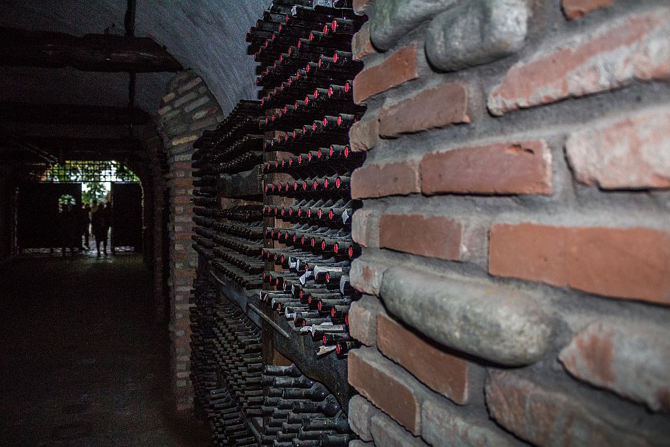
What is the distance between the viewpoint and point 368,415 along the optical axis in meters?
1.07

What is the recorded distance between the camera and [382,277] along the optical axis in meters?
1.01

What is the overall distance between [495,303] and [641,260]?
0.19 meters

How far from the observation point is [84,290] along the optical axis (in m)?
10.8

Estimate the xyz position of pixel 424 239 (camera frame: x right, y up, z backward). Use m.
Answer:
(0.15, -0.03, -0.88)

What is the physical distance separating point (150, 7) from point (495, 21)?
351 centimetres

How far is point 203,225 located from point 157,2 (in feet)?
6.08

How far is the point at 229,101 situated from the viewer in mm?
4012

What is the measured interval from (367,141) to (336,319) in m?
0.87

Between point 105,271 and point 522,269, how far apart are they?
1464cm

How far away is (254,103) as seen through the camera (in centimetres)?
279

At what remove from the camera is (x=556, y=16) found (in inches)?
24.8

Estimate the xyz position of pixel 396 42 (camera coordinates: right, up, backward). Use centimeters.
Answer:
(12, 34, -98)

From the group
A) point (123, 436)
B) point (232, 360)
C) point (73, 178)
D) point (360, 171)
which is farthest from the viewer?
point (73, 178)

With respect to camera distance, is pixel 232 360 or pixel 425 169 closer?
pixel 425 169

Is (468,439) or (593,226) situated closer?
(593,226)

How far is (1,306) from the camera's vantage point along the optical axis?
30.2 ft

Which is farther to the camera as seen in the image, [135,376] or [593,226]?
[135,376]

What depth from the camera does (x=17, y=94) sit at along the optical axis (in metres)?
6.29

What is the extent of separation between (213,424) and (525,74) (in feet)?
11.7

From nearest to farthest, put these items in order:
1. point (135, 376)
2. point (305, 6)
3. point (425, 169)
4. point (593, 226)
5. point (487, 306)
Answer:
point (593, 226) < point (487, 306) < point (425, 169) < point (305, 6) < point (135, 376)

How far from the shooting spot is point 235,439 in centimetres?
310

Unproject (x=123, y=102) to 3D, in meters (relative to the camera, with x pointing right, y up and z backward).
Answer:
(-2.66, 1.52, -6.61)
